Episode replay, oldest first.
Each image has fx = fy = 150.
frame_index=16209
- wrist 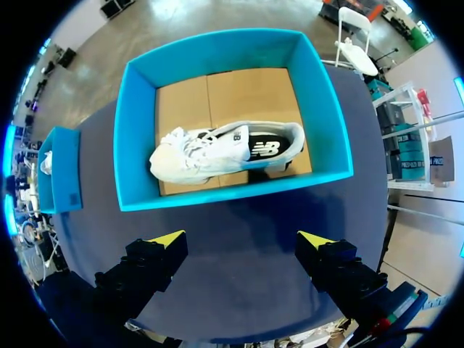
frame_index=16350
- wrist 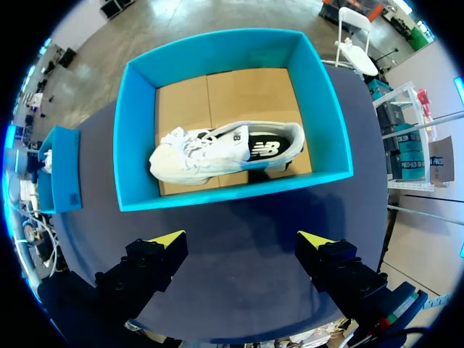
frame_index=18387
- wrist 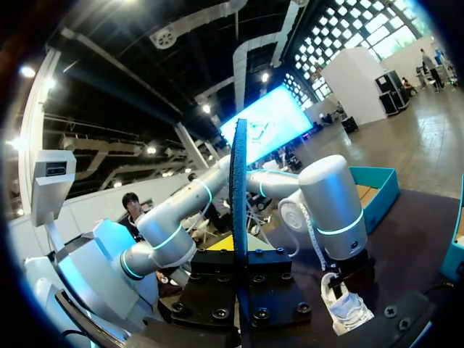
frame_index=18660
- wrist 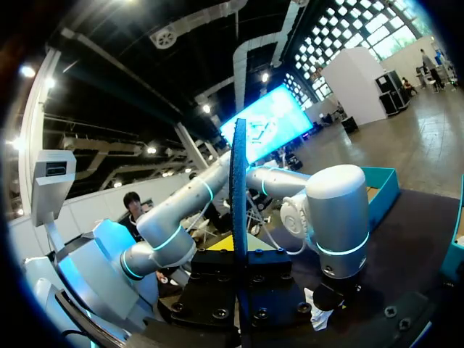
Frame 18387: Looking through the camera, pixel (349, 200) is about 19.7 cm away.
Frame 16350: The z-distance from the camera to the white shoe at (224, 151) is 21.4 cm.
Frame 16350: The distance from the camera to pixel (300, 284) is 33.3 cm.
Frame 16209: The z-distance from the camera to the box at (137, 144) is 24.7 cm.
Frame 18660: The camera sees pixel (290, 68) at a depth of 609.2 cm.
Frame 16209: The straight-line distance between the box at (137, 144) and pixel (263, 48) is 33.4 cm.
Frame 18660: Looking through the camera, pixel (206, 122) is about 698.0 cm away.
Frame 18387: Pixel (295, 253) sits 66.1 cm from the camera.
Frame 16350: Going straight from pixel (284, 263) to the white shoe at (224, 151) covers 30.5 cm.
